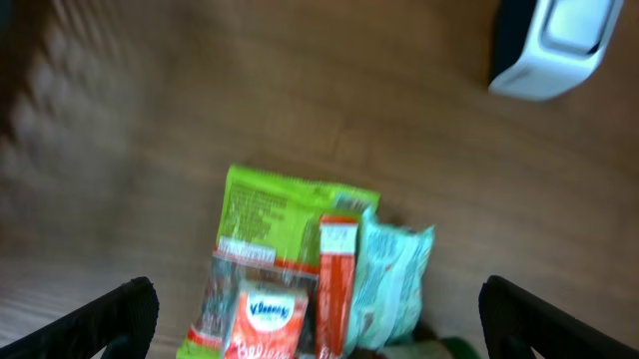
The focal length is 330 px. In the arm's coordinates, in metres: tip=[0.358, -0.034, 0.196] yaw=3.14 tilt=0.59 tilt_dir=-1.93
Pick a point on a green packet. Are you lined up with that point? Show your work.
Green packet: at (276, 204)
Where the gripper would land: (269, 239)
Offset right in the image ≈ 0.005 m
Offset up in the image ≈ 0.028 m
Image right, in the arm's axes = (cos(yaw), sin(yaw)) = (cos(3.14), sin(3.14)) = (-1.000, 0.002)
Image up, in the arm's axes = (-sin(yaw), cos(yaw)) = (-0.002, -1.000)
Move = offset right * image right + offset up * image up = 0.005 * (-1.000, 0.002) + 0.028 * (-0.002, -1.000) = (-0.005, -0.028) m
New position = tip + move = (0.358, -0.034) + (-0.005, -0.028) = (0.353, -0.062) m
Length of the move = sqrt((-0.005)^2 + (-0.028)^2) = 0.028 m
Lined up (within 0.02 m)? 0.028 >= 0.02, so no
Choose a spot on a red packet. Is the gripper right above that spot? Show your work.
Red packet: at (337, 227)
Where the gripper would land: (269, 239)
Offset right in the image ≈ 0.058 m
Offset up in the image ≈ 0.009 m
Image right, in the arm's axes = (cos(yaw), sin(yaw)) = (cos(3.14), sin(3.14)) = (-1.000, 0.002)
Image up, in the arm's axes = (-sin(yaw), cos(yaw)) = (-0.002, -1.000)
Move = offset right * image right + offset up * image up = 0.058 * (-1.000, 0.002) + 0.009 * (-0.002, -1.000) = (-0.058, -0.009) m
New position = tip + move = (0.358, -0.034) + (-0.058, -0.009) = (0.300, -0.043) m
Length of the move = sqrt((-0.058)^2 + (-0.009)^2) = 0.059 m
Lined up (within 0.02 m)? 0.059 >= 0.02, so no
